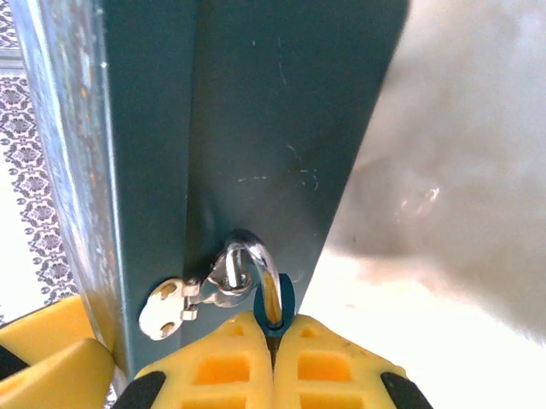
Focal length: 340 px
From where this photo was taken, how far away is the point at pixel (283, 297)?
90mm

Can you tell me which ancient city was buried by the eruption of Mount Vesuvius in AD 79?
Pompeii was buried by that eruption, along with nearby towns such as Herculaneum.

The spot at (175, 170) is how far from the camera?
66mm

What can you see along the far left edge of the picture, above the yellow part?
It is a white surface with a dark, ornate pattern.

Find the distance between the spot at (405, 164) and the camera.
94mm

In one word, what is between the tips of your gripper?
Loop

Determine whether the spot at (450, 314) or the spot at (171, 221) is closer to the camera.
the spot at (171, 221)

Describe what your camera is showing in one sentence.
Yellow gripper fingers close on a dark loop beside a curved metal piece and hardware on a dark green-blue panel, with a pale surface to the right.

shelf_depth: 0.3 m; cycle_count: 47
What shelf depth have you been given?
0.3 m

